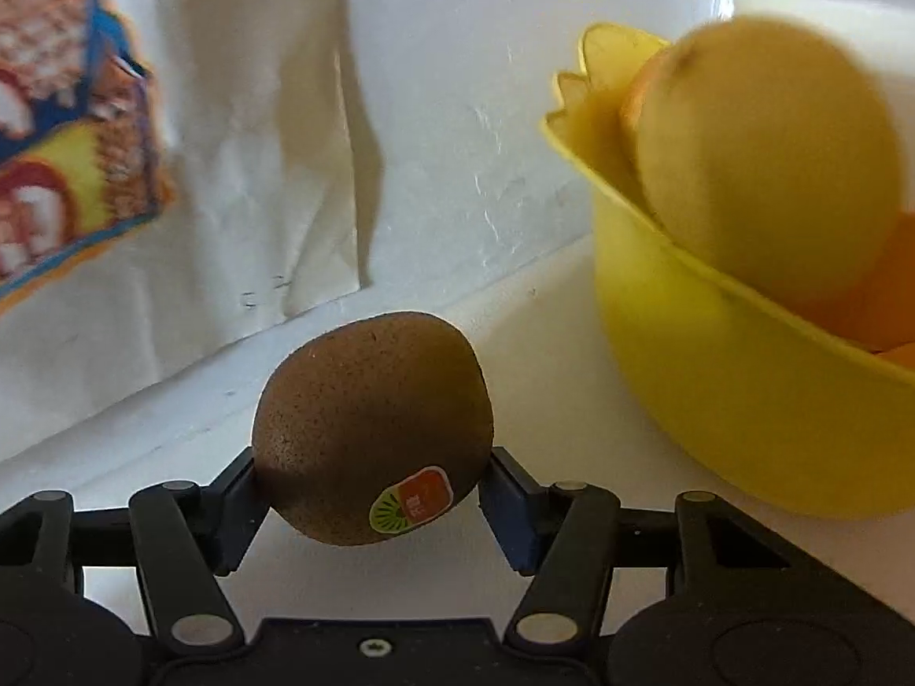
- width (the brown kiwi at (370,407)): 0.05 metres
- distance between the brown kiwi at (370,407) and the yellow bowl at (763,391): 0.09 metres
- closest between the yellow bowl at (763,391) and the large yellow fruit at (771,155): the large yellow fruit
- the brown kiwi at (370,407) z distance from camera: 0.11 metres
